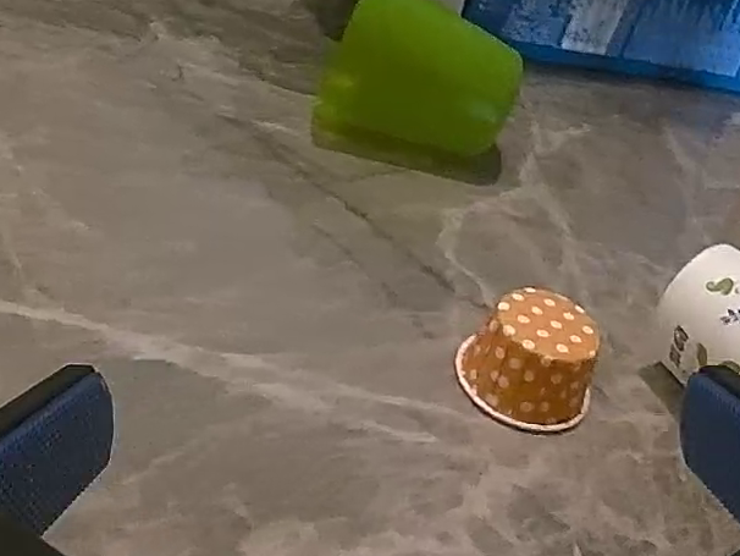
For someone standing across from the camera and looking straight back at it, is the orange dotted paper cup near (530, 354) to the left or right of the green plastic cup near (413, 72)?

left

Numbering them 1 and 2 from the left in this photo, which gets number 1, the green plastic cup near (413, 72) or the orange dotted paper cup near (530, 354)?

the green plastic cup

